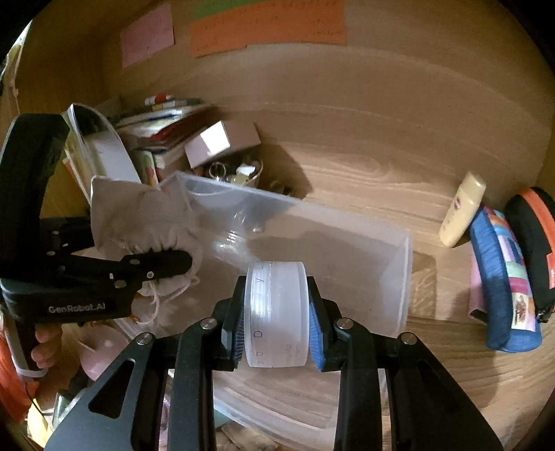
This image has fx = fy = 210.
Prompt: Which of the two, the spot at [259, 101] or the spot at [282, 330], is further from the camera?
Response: spot at [259, 101]

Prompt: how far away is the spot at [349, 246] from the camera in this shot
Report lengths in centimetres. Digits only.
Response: 18.7

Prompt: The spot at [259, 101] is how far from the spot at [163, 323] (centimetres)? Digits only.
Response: 28.3

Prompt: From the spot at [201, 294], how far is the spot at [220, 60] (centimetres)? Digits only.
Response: 29.2

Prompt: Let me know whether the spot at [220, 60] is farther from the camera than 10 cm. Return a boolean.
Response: true

